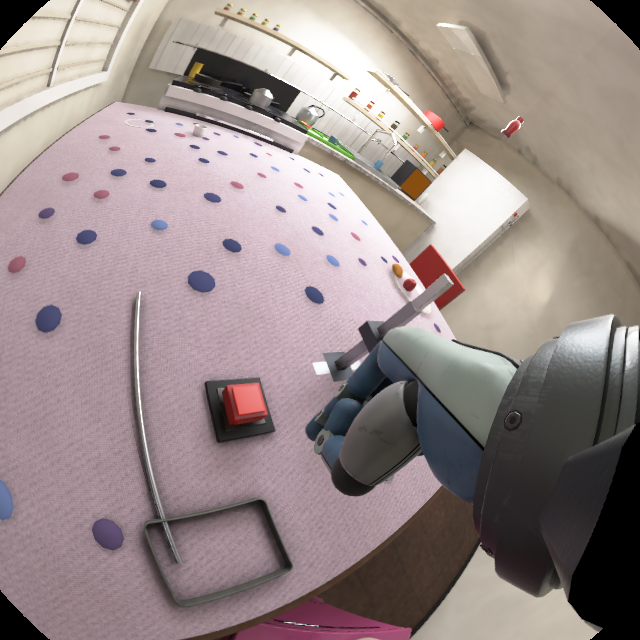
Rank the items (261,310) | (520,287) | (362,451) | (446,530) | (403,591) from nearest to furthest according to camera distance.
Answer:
(362,451) < (261,310) < (403,591) < (446,530) < (520,287)

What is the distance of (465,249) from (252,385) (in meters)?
3.28

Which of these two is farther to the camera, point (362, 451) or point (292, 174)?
point (292, 174)

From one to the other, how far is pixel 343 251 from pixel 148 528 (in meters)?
0.99

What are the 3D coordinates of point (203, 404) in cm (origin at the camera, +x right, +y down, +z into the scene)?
(-18.1, 13.1, 34.9)

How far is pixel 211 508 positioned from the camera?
0.847ft

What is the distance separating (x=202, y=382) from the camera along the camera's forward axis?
1.210ft

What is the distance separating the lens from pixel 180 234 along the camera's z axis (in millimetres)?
518

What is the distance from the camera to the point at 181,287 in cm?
44.4

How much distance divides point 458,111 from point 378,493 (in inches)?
182.16

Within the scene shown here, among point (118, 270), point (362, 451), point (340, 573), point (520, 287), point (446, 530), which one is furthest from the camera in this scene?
point (520, 287)

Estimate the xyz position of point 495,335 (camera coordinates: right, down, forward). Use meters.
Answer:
(2.306, 0.204, 2.761)

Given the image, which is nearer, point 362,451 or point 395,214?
point 362,451

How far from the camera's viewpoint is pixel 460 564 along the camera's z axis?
3.555ft

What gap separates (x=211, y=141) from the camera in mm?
959

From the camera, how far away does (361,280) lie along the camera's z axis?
89.7 cm

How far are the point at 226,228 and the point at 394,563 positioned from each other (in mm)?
1839

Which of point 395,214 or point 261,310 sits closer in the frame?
point 261,310

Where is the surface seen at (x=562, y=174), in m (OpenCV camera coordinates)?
(2.875, -1.725, 1.622)

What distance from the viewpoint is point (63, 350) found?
239mm

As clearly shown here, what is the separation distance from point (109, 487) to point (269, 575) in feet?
0.82

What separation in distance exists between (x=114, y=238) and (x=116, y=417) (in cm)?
37.6

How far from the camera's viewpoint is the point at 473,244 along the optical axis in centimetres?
269.9
